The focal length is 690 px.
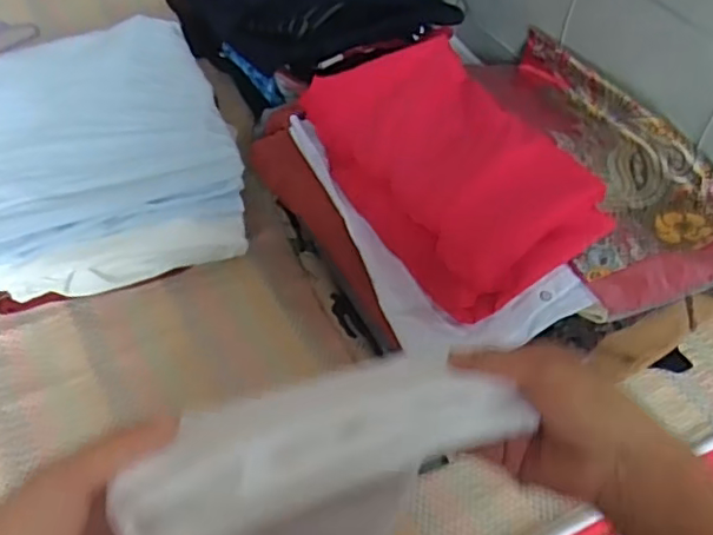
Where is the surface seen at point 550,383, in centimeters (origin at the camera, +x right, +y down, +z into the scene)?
(10.2, 6.1, 36.1)

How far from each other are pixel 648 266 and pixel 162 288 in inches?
21.53

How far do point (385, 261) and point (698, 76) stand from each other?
410mm

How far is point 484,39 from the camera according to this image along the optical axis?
1088mm

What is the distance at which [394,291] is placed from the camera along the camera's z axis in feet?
2.390

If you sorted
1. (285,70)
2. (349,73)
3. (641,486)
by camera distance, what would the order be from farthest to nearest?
(285,70), (349,73), (641,486)

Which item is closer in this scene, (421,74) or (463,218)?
(463,218)

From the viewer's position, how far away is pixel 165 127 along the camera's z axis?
80.9cm

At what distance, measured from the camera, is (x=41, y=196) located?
2.431 ft

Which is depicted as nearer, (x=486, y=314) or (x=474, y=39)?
(x=486, y=314)

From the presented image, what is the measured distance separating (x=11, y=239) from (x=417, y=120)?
0.467 m

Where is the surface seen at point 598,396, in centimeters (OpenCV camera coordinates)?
(12.2, 6.5, 34.7)

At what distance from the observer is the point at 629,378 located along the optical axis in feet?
2.410

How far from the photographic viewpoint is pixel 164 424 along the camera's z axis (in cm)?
30.9

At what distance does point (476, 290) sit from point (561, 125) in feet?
1.001

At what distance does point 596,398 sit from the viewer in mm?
348

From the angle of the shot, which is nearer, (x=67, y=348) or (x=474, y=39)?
(x=67, y=348)

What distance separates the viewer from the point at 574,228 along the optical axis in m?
0.722

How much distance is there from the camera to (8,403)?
2.389 ft

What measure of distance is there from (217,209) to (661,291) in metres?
0.492

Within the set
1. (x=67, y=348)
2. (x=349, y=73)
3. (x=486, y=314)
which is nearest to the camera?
(x=486, y=314)

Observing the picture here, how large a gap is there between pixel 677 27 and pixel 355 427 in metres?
0.683

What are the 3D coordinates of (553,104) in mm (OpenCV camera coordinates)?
(268, -223, 939)
